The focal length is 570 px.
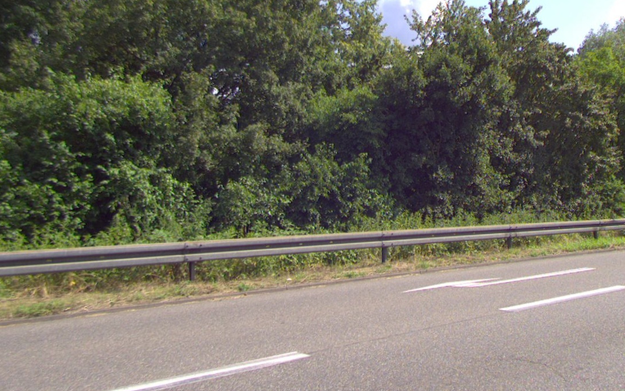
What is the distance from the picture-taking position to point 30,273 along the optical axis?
8.04 metres

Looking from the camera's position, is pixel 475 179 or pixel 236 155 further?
pixel 475 179

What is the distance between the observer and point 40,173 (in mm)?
11887

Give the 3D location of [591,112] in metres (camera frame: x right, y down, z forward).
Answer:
(10.20, -2.91, 20.04)

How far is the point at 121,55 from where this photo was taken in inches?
773

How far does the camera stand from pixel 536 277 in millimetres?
9943

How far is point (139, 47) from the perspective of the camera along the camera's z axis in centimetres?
1652

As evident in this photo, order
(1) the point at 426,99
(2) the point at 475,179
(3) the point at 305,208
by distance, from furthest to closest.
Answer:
(2) the point at 475,179
(1) the point at 426,99
(3) the point at 305,208

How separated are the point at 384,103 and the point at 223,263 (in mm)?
7900

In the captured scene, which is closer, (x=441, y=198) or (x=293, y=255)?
(x=293, y=255)

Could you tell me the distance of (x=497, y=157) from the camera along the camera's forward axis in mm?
19828

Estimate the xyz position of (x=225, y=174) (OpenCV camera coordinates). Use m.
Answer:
(-2.12, -0.52, 14.52)

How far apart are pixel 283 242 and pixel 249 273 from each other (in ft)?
3.25

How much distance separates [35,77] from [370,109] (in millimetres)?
8601

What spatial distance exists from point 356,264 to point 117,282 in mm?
4500

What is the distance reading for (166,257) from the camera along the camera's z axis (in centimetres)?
898

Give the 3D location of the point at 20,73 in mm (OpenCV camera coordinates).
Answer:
(-7120, -2898, 14870)

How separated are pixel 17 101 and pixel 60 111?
1.69m

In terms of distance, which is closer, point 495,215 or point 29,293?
point 29,293

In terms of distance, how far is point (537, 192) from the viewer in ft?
63.2

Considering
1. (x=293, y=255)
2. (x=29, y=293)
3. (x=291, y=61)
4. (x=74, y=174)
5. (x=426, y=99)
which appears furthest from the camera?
(x=291, y=61)

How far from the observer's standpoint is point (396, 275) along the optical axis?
10.8 m

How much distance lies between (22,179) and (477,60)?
1246 cm
